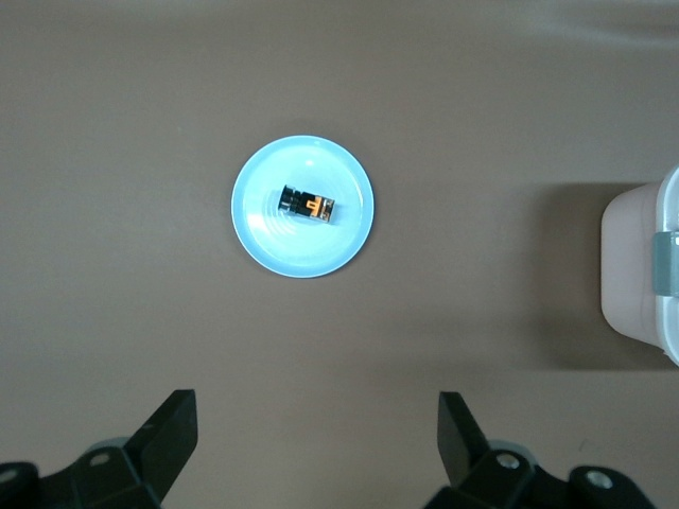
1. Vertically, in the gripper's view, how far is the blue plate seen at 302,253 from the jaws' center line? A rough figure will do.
Jog 4 cm up.
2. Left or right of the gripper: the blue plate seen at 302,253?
The answer is left.
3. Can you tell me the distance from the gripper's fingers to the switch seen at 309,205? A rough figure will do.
That's about 38 cm.
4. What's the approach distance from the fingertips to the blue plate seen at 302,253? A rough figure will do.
Roughly 39 cm.
